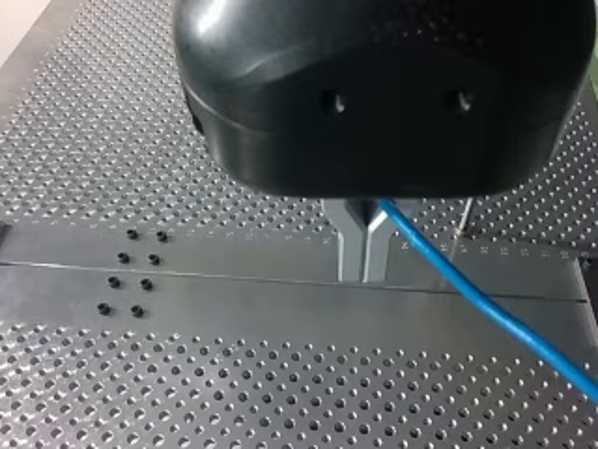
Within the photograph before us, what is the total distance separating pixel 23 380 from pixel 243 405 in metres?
0.185

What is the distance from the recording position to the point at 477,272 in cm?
55.0

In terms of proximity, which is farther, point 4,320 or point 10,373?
point 4,320

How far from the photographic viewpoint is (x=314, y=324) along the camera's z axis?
51.1cm

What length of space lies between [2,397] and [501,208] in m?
0.505

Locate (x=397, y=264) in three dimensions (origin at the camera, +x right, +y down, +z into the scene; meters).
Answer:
(0.097, 0.040, 0.557)

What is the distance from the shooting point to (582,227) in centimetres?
58.7

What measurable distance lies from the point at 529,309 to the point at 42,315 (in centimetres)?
44.6

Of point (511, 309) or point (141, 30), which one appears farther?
point (141, 30)

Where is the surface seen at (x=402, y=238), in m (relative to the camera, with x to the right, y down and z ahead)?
(0.107, 0.014, 0.580)

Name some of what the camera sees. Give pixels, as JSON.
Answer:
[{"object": "blue cable", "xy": [516, 328]}]

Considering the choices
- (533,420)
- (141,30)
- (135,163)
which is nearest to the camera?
(533,420)

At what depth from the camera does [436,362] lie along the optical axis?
1.590 feet

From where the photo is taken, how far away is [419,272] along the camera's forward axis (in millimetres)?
550

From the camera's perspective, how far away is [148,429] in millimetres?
450

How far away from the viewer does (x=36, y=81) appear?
0.763m

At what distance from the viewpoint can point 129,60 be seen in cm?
79.7

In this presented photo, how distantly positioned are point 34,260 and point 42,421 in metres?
0.170
